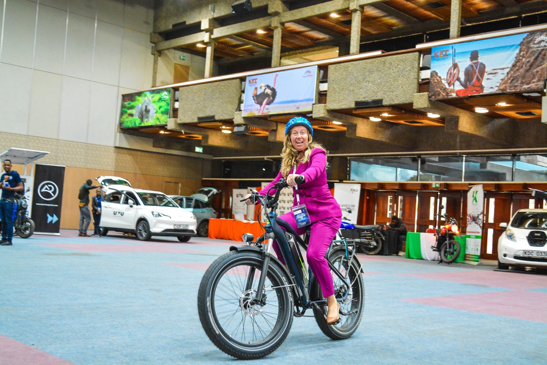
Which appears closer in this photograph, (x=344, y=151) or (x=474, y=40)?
(x=474, y=40)

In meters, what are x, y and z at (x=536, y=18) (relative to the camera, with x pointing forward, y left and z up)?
(19.36, -8.79, 5.47)

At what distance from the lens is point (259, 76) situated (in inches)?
838

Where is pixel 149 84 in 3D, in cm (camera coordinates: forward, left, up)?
(2859, 610, 482)

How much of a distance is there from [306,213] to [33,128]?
76.2ft

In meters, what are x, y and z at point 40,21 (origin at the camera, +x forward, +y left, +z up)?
(25.00, 10.06, 6.93)

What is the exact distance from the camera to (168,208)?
1939 cm

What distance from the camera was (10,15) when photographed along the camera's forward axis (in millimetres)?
24125

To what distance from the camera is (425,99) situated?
16.2 meters

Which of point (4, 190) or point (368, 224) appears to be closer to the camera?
point (4, 190)

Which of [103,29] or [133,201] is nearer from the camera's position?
[133,201]

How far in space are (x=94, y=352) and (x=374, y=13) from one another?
64.4 feet

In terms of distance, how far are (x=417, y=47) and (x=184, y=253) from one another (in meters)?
8.87

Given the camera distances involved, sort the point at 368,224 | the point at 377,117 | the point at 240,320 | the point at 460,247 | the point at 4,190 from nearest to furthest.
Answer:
the point at 240,320 < the point at 4,190 < the point at 460,247 < the point at 377,117 < the point at 368,224

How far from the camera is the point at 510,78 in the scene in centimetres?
1456

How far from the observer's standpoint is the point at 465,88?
50.2 ft

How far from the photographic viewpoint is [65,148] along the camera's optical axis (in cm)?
2602

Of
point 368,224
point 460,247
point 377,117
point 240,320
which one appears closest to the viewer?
point 240,320

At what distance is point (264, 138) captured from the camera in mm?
27938

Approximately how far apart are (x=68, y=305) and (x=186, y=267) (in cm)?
487

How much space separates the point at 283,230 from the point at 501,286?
295 inches

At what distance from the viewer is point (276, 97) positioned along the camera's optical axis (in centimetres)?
2047

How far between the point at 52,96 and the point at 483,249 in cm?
1886
